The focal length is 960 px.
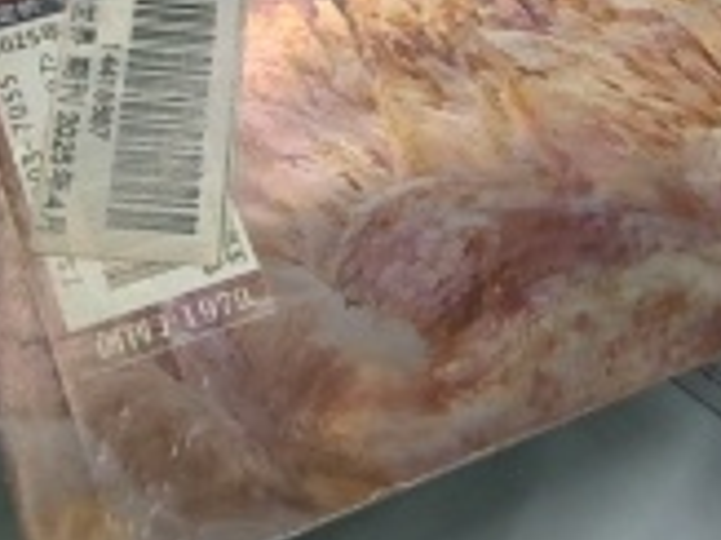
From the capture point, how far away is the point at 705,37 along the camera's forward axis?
0.359 ft

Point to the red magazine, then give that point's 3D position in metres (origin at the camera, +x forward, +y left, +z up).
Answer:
(506, 86), at (0.103, -0.015, 0.020)

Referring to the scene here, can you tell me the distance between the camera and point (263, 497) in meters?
0.088

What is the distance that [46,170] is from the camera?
0.313 ft

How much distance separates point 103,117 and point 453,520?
0.061 m

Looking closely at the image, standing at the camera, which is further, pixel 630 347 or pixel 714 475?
pixel 714 475

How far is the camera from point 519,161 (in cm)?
10.1

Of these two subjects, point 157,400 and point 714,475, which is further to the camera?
point 714,475

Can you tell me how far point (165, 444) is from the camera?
8.8cm

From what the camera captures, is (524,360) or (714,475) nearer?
(524,360)

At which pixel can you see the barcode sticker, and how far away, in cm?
(165, 95), 9.9 cm

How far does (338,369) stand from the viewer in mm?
92

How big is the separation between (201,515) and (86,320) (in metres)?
0.021

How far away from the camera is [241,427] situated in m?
0.089

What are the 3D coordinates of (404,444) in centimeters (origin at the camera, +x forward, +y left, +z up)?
(9.1, -0.4, -1.6)

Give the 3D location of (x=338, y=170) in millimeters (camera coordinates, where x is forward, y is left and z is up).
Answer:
(98, 2, 10)

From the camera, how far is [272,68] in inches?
4.00

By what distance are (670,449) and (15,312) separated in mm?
80

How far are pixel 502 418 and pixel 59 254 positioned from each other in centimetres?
4.6
